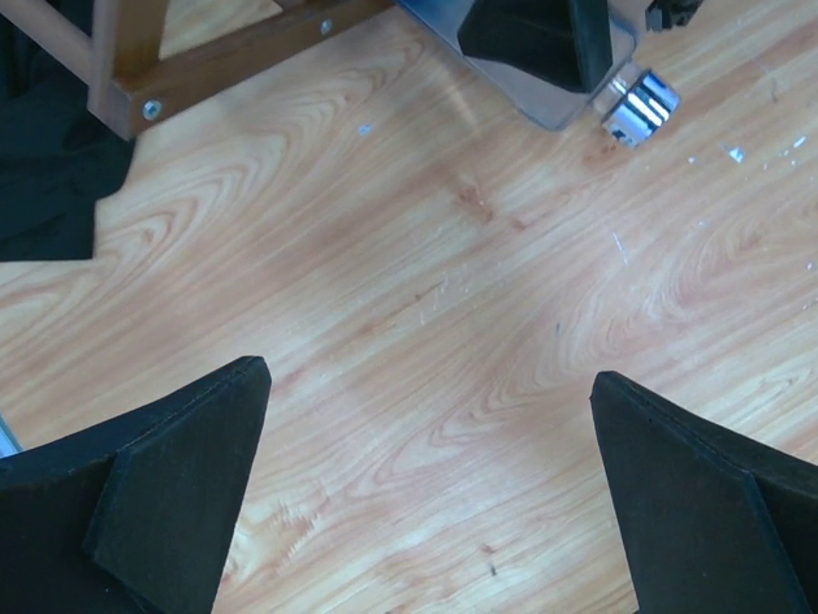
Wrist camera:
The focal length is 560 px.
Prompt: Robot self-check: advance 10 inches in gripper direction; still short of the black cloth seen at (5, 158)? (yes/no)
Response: No.

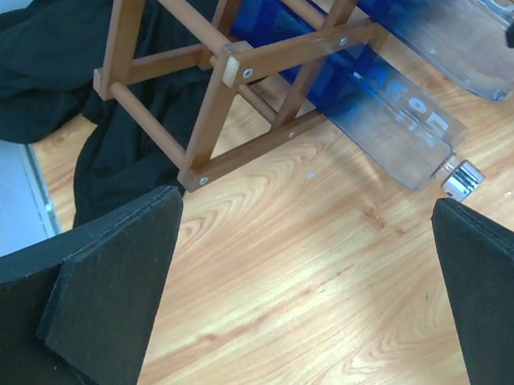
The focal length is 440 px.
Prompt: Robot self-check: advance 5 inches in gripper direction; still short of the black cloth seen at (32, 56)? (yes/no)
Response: Yes.

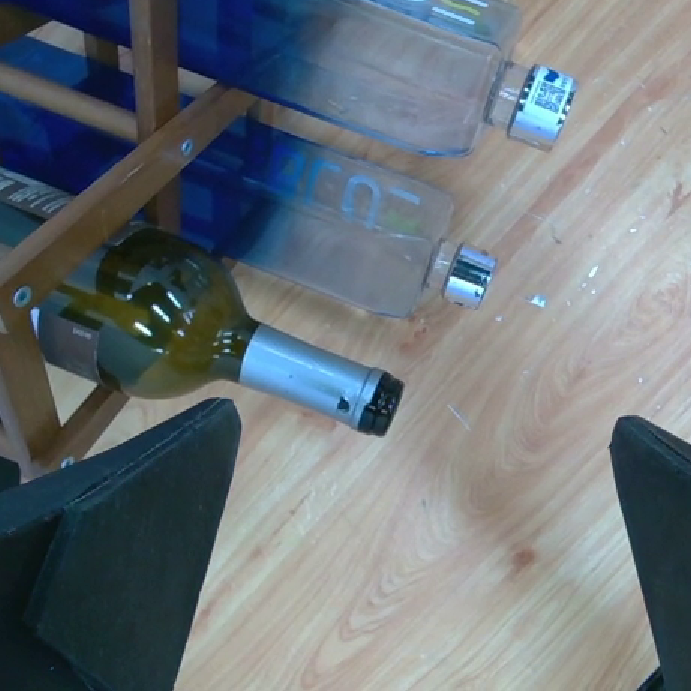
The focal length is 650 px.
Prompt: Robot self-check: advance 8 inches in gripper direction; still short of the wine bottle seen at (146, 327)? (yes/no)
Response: No.

